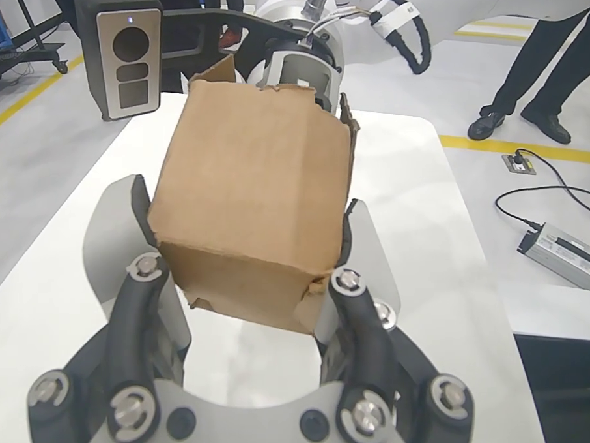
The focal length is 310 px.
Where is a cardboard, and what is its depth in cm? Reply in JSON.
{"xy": [249, 205], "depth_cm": 11.1}
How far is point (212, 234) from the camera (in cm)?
10.6
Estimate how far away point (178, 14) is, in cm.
17.2
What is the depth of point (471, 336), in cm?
32.8
